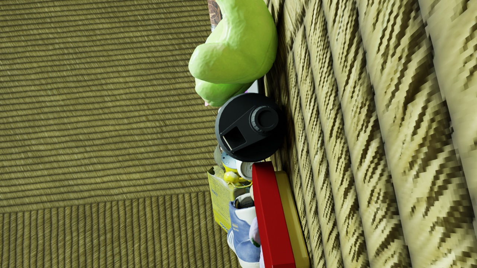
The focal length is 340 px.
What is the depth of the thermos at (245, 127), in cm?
46.4
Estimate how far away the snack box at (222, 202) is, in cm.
85.6
